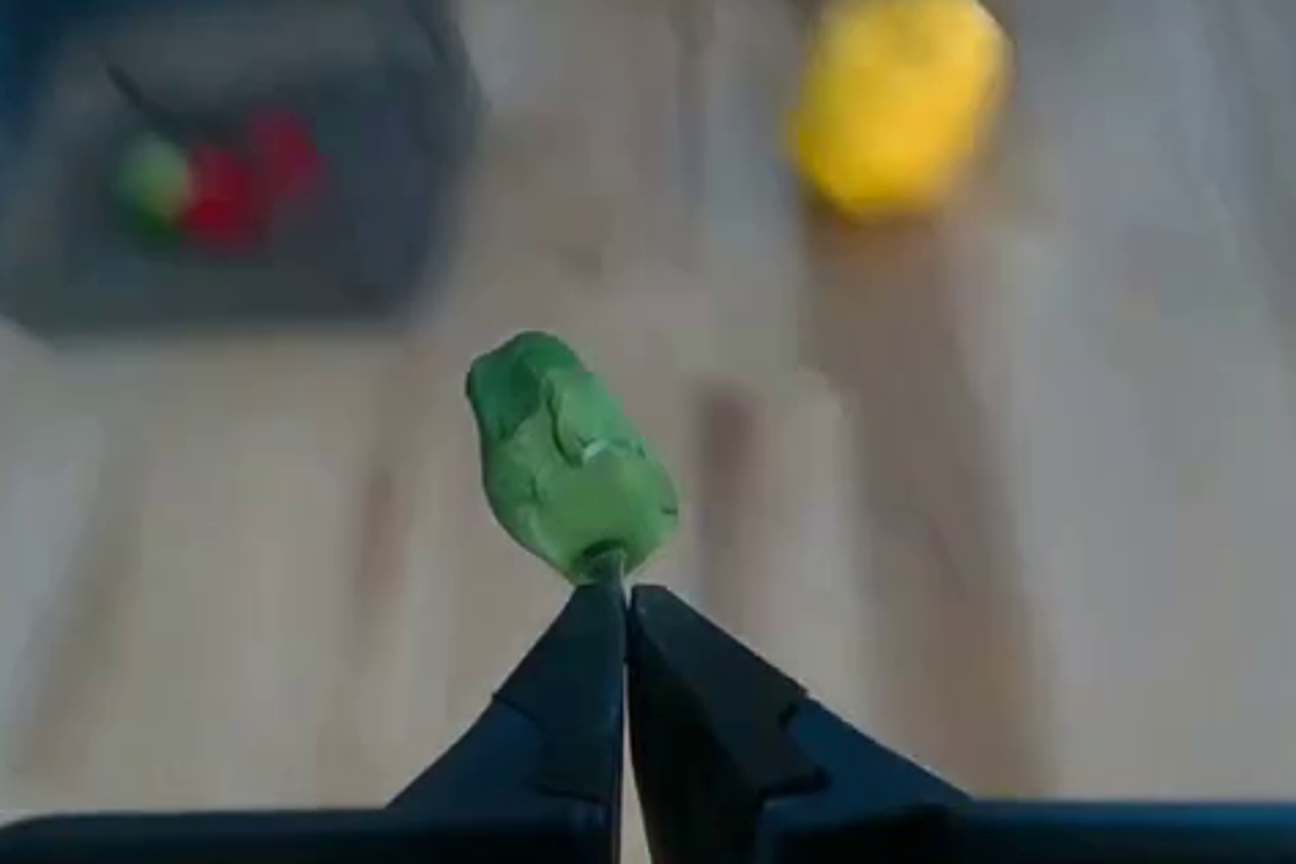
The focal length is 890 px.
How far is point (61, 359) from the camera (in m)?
0.34
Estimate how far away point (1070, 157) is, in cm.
26.5
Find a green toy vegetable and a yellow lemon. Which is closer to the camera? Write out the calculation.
Green toy vegetable: pixel (575, 479), depth ≈ 12.0 cm
Yellow lemon: pixel (909, 47), depth ≈ 24.0 cm
Depths: 12.0 < 24.0
Closer to the camera: green toy vegetable
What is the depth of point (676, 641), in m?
0.09
